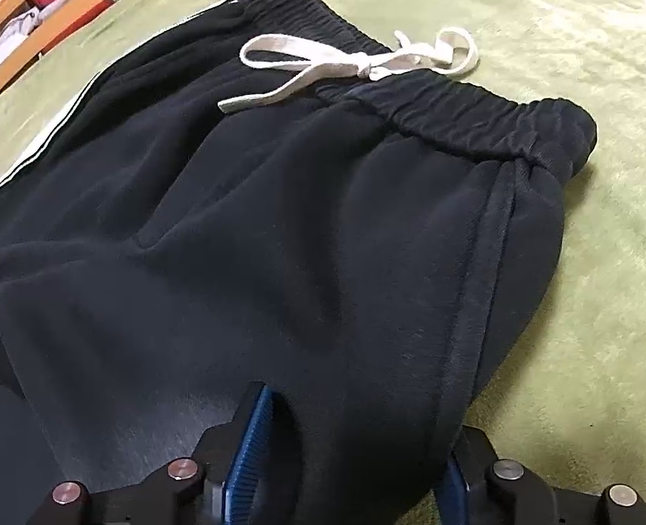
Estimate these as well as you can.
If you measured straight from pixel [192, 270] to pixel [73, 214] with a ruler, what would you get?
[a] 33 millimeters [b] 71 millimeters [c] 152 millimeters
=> c
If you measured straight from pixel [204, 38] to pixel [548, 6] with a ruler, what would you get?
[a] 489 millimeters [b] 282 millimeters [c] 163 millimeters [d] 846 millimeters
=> b
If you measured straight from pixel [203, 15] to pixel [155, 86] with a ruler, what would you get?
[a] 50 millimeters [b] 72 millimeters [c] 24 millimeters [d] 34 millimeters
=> b
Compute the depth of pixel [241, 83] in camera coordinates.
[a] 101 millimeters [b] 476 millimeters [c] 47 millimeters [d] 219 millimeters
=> d
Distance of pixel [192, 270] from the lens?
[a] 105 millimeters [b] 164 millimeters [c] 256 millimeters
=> b
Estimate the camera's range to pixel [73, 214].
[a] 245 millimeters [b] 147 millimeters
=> a
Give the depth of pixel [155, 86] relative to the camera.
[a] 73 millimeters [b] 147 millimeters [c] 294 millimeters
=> c
